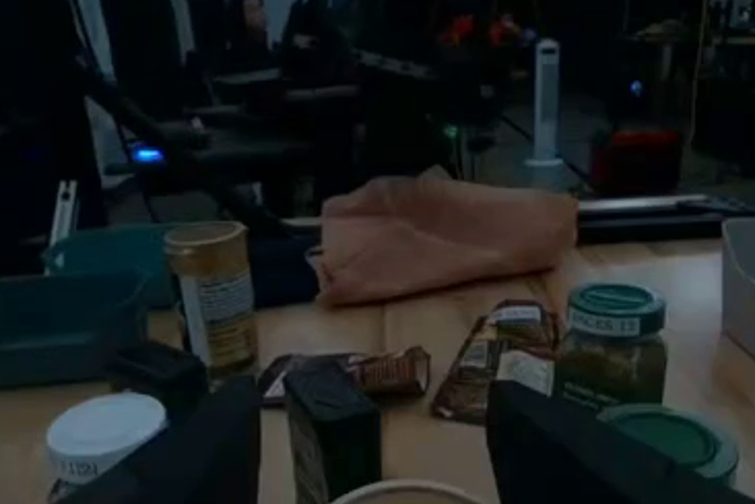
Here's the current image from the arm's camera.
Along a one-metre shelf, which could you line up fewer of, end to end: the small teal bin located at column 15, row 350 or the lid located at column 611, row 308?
The small teal bin
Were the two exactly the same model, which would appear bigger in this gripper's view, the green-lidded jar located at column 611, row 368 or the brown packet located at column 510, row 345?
The green-lidded jar
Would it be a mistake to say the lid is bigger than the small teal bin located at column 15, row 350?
Yes
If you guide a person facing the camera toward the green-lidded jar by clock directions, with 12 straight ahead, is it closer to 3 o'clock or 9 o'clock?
9 o'clock
